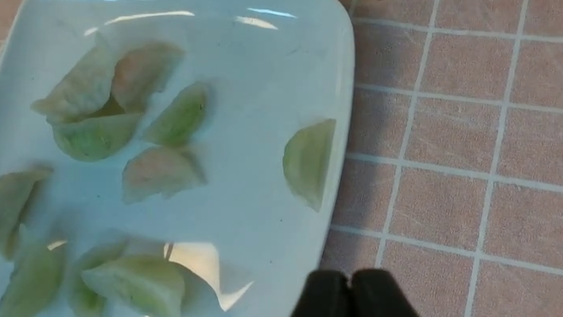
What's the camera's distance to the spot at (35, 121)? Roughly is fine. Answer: 18 inches.
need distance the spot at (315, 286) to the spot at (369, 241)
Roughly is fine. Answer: 11 inches.
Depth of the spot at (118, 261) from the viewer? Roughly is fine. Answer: 15 inches.
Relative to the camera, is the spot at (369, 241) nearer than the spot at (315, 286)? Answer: No.
